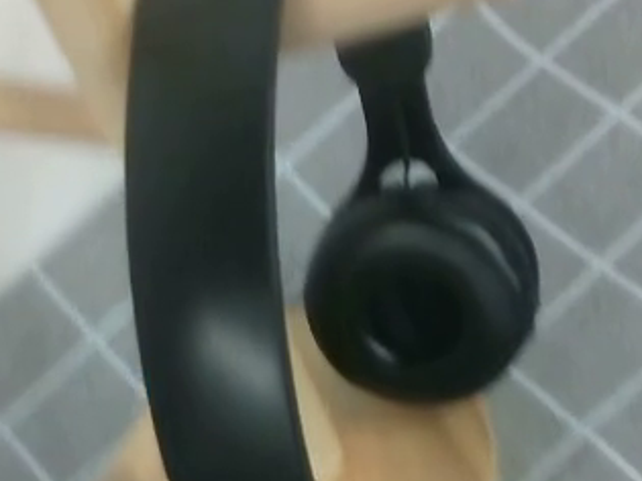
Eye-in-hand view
Any idea how wide the ear cup is?
Options: 0.066 metres | 0.036 metres | 0.020 metres
Answer:
0.066 metres
